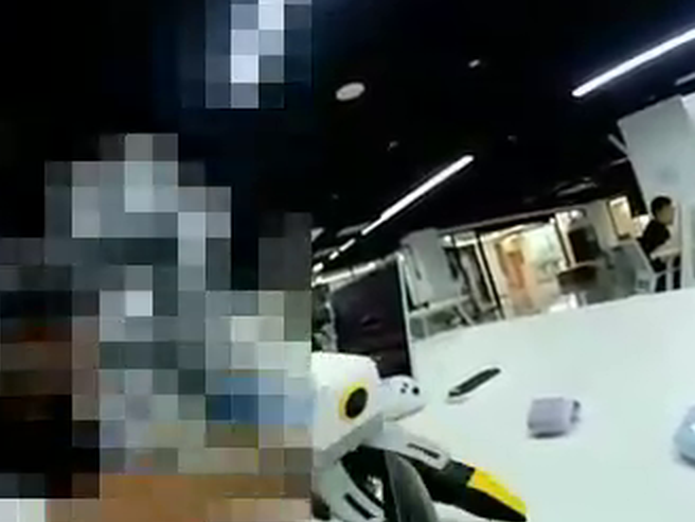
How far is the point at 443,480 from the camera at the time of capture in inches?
10.70

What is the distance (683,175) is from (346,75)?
3.54 metres

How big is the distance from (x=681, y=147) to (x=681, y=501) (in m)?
5.02

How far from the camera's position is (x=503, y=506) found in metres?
0.25

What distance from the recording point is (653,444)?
280mm

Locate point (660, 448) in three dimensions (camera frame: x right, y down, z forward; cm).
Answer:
(24.7, 14.2, 26.9)

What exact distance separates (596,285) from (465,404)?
15.369 ft

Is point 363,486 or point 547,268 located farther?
point 547,268

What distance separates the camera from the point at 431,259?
5158 millimetres

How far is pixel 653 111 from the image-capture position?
4033 mm

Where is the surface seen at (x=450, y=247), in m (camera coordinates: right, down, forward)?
(1.177, -0.171, 5.112)

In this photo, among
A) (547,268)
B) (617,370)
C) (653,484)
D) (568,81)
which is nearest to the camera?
(653,484)

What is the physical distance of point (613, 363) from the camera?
549 millimetres

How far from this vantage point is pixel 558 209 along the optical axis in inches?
188.96

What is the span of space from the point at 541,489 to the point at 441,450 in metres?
0.09

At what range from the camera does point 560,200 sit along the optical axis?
15.801 ft

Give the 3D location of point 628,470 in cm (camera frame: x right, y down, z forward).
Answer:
(21.0, 15.3, 26.2)

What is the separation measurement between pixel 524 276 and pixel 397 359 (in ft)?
14.59

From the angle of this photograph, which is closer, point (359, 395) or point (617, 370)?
point (359, 395)

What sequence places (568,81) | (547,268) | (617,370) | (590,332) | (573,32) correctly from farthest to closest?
(547,268) → (568,81) → (573,32) → (590,332) → (617,370)

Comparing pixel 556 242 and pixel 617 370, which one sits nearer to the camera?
pixel 617 370

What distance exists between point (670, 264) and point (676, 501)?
3.40m

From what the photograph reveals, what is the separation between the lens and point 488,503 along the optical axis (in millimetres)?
257
